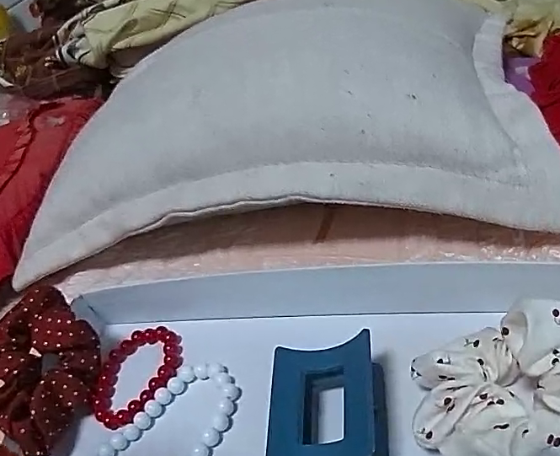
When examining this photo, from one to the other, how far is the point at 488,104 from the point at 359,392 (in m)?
0.192

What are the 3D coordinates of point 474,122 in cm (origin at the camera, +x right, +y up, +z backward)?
(10.7, 6.3, -27.5)

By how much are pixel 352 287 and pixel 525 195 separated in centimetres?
10.8

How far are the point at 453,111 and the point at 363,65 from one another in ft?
0.211

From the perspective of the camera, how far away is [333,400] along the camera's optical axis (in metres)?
0.245

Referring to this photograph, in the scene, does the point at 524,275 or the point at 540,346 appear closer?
the point at 540,346

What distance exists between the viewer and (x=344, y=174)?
11.57 inches

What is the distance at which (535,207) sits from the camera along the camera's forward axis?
0.257 m

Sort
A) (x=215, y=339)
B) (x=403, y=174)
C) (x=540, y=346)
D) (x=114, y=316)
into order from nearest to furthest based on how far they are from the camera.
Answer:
(x=540, y=346)
(x=403, y=174)
(x=215, y=339)
(x=114, y=316)

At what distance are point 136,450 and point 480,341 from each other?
0.191 m

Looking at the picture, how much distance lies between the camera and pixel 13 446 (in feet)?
0.861

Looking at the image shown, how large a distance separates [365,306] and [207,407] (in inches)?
4.04

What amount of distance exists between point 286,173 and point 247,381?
122mm

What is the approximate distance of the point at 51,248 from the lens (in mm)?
397

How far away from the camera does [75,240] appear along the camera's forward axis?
0.387m

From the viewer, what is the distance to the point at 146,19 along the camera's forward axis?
733 mm

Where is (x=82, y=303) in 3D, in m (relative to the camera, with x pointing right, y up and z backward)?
(-0.136, -0.047, -0.338)

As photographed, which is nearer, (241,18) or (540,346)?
(540,346)

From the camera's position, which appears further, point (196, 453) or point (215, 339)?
point (215, 339)

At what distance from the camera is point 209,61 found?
368mm

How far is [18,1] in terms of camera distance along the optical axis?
3.372ft

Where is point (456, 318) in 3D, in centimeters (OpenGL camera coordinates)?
(9.3, -4.5, -25.9)

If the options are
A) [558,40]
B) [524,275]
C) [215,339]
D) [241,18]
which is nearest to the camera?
[524,275]
